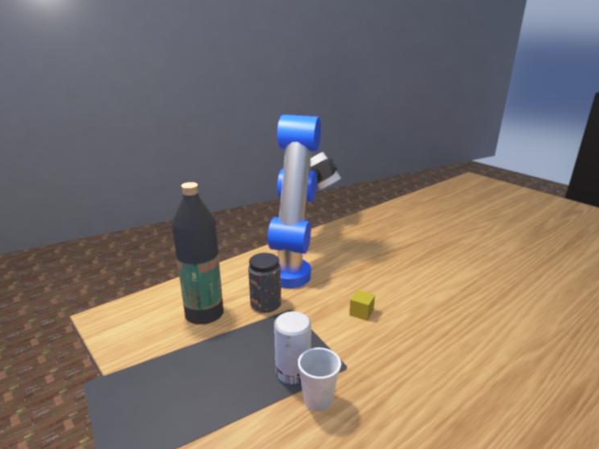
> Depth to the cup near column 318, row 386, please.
70.7cm
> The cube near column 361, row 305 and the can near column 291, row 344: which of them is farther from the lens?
the cube
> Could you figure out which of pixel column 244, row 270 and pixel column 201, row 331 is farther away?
pixel column 244, row 270
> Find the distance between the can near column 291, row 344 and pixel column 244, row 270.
44.5cm
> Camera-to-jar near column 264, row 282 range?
95.2cm
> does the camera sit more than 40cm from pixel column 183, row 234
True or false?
true
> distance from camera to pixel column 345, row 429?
70.7cm
